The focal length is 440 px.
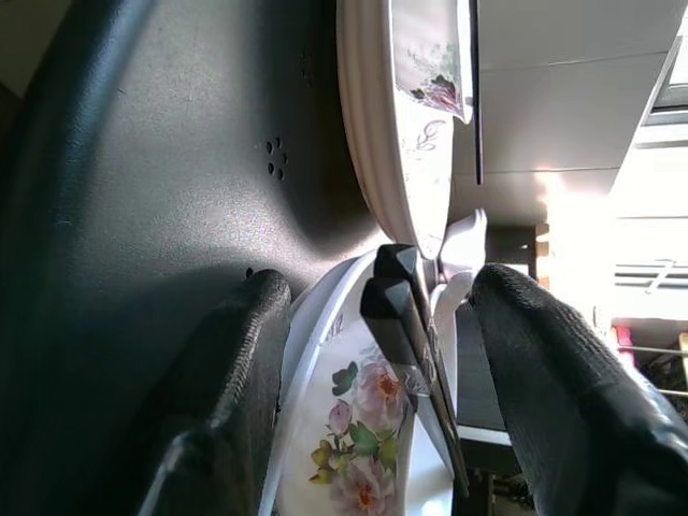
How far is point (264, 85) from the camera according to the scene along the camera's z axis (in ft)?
0.474

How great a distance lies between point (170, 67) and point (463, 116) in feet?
0.772

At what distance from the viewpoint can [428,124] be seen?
0.317 metres

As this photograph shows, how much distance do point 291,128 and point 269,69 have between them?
2.3cm

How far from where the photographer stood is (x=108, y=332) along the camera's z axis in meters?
0.084

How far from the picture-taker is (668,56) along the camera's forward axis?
0.484 m

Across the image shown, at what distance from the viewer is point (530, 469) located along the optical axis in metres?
0.072

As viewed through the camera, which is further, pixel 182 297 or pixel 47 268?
pixel 182 297

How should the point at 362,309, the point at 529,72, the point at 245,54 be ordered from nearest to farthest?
the point at 362,309, the point at 245,54, the point at 529,72

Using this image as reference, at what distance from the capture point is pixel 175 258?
10.2cm

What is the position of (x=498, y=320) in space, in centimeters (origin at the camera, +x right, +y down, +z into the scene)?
(3.1, 1.4, 8.5)

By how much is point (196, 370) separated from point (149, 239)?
42 mm

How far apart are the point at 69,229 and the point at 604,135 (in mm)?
698

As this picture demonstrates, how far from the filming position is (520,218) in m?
0.837

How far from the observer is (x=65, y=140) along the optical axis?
7.7 cm

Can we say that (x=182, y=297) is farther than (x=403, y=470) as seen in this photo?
No

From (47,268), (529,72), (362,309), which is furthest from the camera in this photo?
(529,72)

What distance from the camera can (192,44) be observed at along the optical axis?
107 millimetres

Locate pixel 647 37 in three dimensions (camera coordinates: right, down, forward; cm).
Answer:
(33.2, -23.4, 46.7)

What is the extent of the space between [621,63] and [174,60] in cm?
56.8

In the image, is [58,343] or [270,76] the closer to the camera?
[58,343]

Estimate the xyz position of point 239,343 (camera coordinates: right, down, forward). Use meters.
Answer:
(-0.016, 0.014, 0.068)
